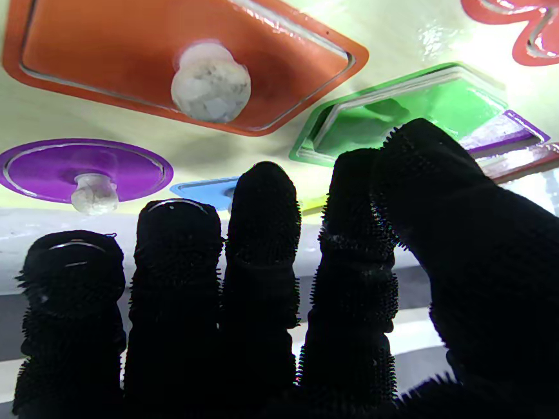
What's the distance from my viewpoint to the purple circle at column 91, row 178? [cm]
~9.8 cm.

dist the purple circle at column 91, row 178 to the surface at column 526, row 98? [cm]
~12.7 cm.

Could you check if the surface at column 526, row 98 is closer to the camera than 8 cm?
No.

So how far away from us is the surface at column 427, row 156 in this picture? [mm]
~78 mm.

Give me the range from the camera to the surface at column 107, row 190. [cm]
~10.1 cm.

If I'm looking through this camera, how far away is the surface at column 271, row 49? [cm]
~6.6 cm.

